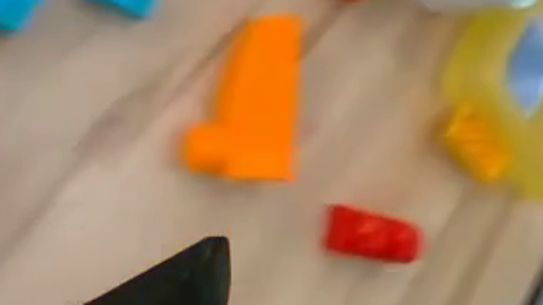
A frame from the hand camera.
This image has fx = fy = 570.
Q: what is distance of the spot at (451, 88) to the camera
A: Around 42.9 centimeters.
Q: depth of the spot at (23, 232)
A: Around 29.0 centimeters.
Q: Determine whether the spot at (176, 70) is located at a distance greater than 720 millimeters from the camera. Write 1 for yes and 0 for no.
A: 0
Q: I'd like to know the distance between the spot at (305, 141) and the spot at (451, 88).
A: 13.7 centimeters or so.
